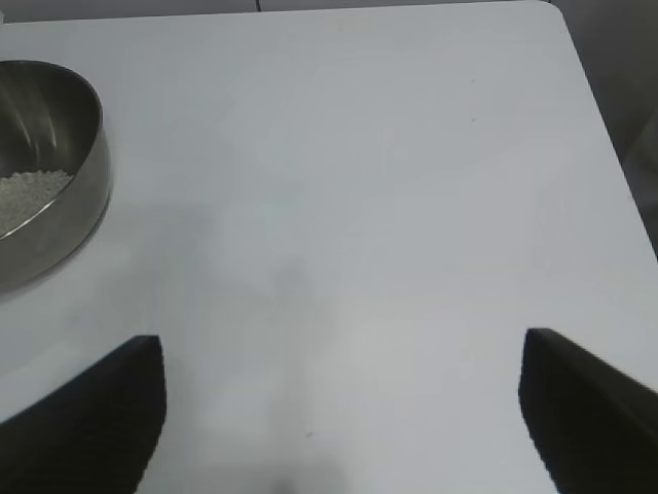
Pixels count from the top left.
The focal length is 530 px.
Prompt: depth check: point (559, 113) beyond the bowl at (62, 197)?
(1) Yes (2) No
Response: 1

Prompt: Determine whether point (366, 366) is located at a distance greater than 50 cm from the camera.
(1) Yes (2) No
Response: 2

